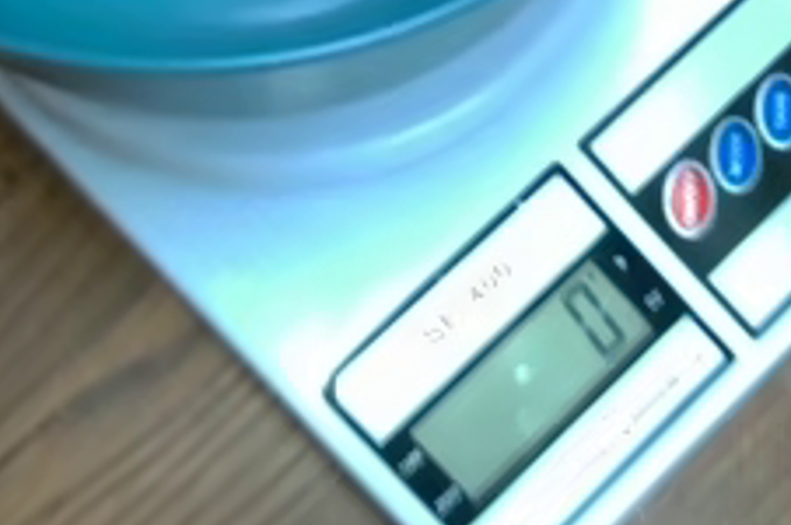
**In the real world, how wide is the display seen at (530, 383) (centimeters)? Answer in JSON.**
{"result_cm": 2}

